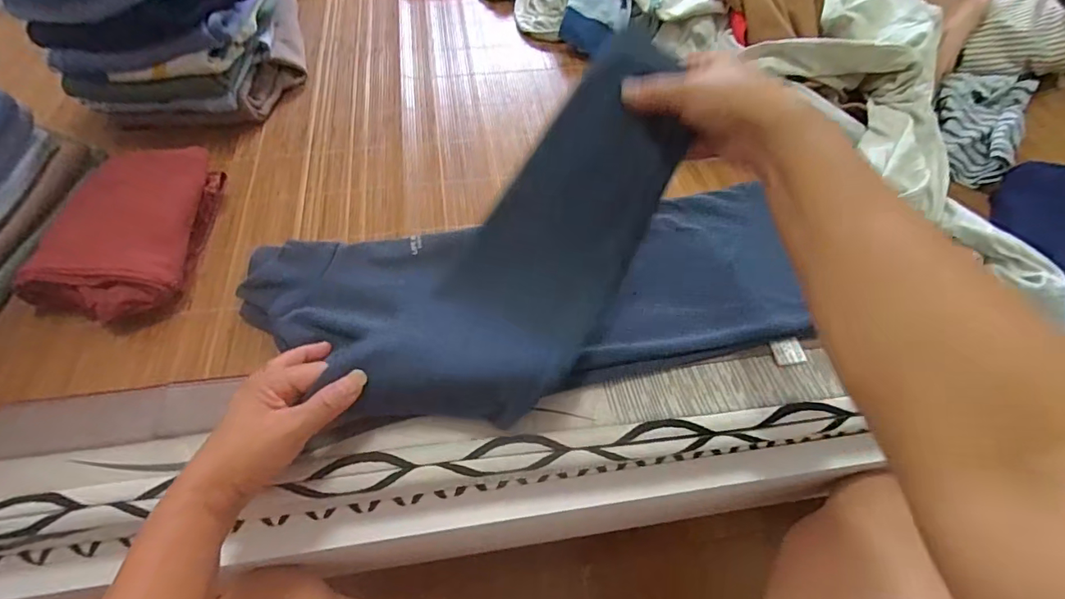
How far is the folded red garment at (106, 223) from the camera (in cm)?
46.9
